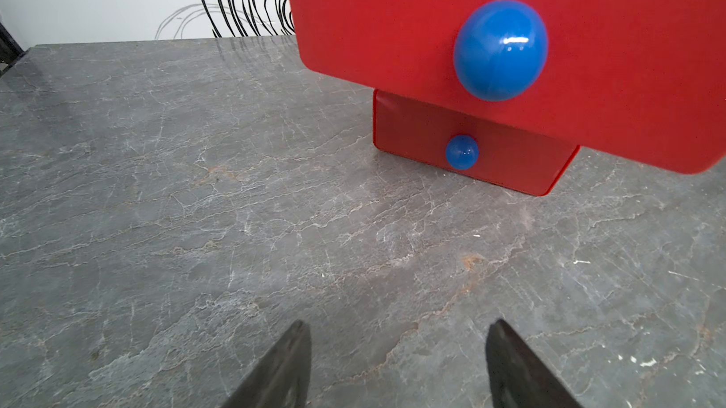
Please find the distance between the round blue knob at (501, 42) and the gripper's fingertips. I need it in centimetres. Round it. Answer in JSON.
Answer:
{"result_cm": 9}
